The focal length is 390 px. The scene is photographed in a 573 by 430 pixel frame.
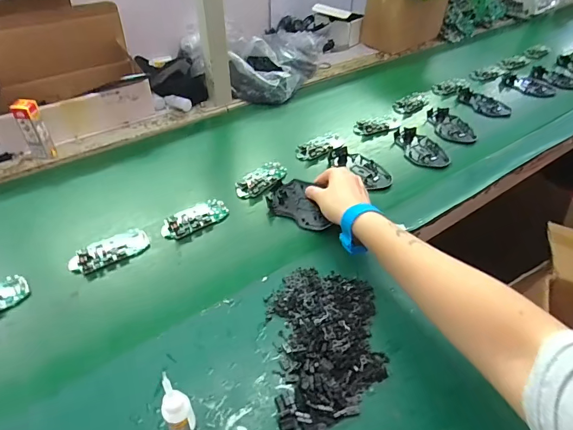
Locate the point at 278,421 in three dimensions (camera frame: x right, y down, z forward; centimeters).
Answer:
(-0.8, 19.6, 37.0)

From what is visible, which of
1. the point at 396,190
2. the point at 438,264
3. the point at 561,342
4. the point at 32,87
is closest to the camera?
the point at 561,342

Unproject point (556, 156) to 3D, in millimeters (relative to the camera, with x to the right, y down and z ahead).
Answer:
(536, -117, 769)

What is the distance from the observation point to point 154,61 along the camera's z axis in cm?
93.6

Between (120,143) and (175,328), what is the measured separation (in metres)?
0.427

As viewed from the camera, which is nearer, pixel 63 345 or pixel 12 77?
pixel 63 345

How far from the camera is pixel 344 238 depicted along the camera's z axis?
1.593 ft

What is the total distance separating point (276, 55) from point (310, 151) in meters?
0.266

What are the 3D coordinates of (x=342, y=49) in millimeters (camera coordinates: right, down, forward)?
(152, -447, 1050)

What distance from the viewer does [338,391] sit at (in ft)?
1.267

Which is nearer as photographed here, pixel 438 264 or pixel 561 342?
pixel 561 342

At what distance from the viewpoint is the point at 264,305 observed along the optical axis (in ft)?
1.514

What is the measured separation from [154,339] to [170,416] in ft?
0.375

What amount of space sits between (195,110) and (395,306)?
1.849 ft

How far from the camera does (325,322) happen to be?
1.422 feet

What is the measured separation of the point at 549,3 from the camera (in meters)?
1.433

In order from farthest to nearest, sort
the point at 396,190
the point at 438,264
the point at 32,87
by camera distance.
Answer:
the point at 32,87 → the point at 396,190 → the point at 438,264

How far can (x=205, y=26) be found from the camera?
699 millimetres

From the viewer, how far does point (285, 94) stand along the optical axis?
0.820 meters

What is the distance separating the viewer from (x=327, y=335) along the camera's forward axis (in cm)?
41.9

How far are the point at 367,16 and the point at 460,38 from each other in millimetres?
329

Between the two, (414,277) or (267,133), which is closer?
(414,277)

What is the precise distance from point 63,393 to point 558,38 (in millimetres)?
2009
